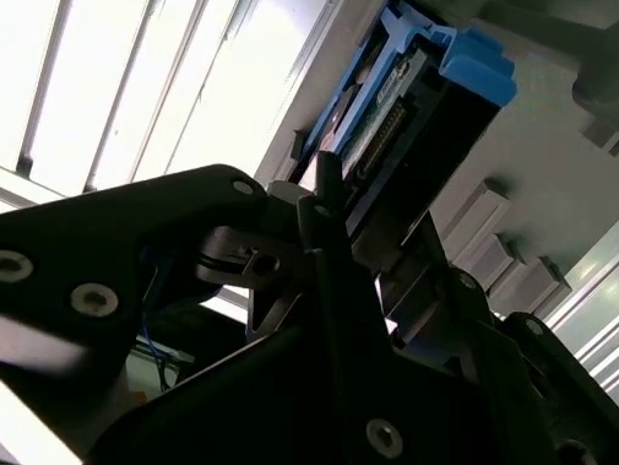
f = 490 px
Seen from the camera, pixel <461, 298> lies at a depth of 11.2 cm.
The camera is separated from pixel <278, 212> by 12.0 cm.
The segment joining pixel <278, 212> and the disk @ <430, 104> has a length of 4.4 cm.
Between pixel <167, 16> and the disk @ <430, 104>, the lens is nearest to the disk @ <430, 104>.
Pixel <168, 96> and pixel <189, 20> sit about 4.3 cm from each other.
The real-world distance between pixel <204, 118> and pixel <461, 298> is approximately 20.8 cm.
